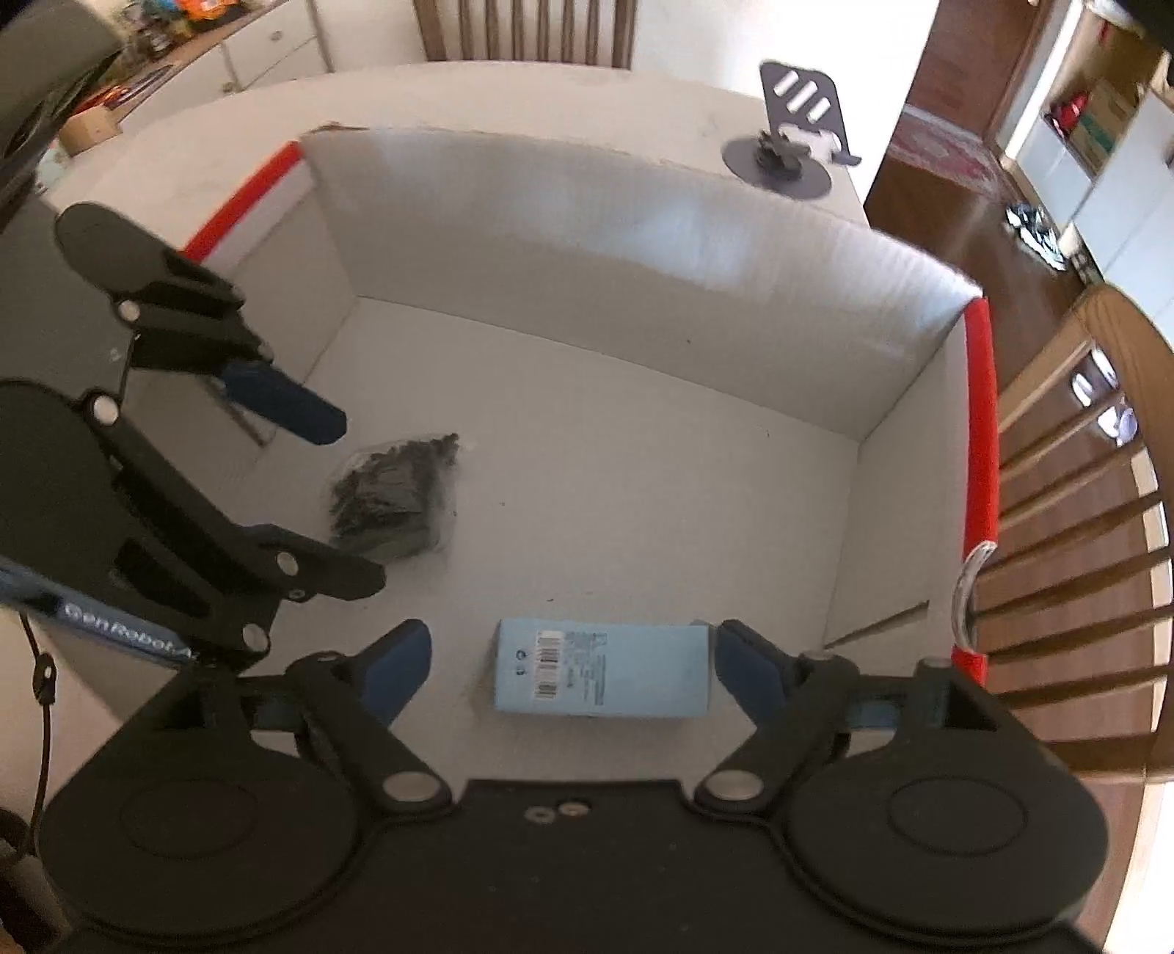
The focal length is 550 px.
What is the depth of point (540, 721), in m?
0.194
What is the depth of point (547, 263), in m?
0.214
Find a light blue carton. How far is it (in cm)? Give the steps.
Position in the image: (602, 668)
Edges: (601, 717), (604, 624)
Apparent size = √((604 − 601)² + (717 − 624)²) = 93 px
Physical size ≈ 3.1 cm
Depth = focal length × physical size / apparent size = 550 × 3.1 / 93 = 18.3 cm
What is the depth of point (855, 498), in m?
0.219
